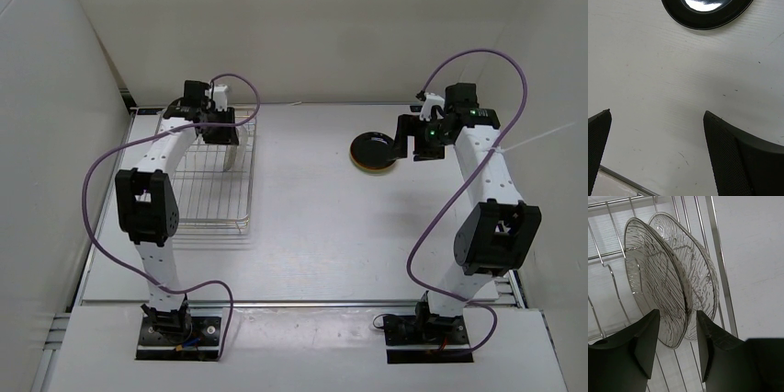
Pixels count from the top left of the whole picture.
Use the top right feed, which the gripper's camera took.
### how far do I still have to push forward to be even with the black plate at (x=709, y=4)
7.4in ahead.

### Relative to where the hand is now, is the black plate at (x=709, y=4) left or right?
Hmm, right.

